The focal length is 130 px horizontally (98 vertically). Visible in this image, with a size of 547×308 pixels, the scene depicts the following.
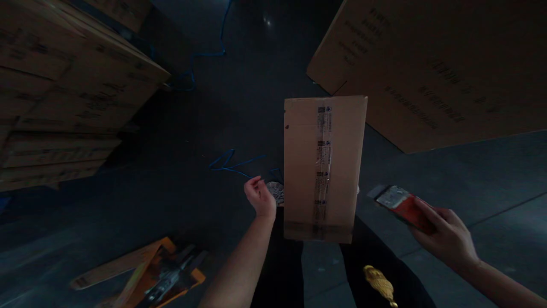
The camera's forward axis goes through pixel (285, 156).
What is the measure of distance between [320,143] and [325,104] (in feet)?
0.492

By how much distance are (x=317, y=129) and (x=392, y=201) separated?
29.7cm

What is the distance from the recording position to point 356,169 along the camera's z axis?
1.361ft

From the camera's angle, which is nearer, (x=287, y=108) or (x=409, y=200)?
(x=409, y=200)

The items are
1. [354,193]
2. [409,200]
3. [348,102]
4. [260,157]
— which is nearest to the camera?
[409,200]

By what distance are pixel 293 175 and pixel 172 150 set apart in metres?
1.256

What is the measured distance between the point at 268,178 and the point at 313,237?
0.545 metres

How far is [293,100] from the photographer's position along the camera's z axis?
1.315 feet

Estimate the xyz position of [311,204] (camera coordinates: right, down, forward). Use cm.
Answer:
(8.9, 21.5, 44.7)

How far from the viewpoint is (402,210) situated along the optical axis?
28.7cm

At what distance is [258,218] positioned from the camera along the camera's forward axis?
35.3 cm

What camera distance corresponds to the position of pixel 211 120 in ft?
3.742

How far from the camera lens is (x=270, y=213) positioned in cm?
35.6

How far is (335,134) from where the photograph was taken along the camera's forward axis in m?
0.399

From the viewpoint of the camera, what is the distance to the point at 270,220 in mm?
355

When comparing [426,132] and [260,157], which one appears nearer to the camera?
[426,132]

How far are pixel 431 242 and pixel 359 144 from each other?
1.037ft

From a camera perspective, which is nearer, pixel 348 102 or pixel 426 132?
pixel 348 102

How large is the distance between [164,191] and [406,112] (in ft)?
6.210

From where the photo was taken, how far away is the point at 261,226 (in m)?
0.347

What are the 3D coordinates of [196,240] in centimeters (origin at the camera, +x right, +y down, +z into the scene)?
(-75.8, 94.7, 112.6)

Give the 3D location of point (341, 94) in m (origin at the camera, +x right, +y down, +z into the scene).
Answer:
(0.307, -0.453, 0.724)

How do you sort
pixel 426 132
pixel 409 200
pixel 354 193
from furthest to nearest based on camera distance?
pixel 426 132 → pixel 354 193 → pixel 409 200
